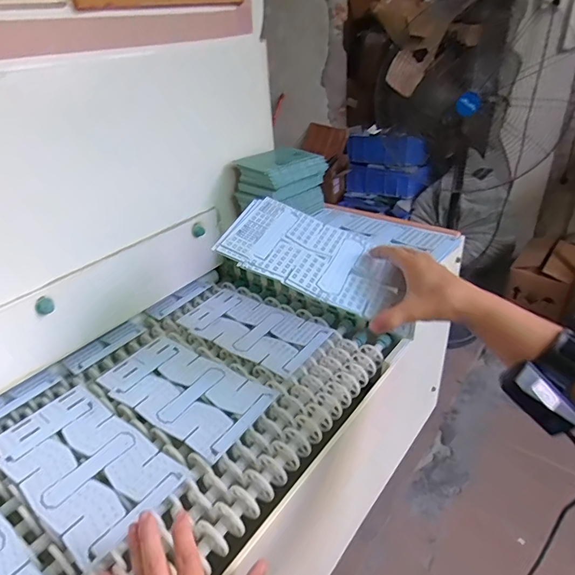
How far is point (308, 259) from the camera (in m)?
0.543
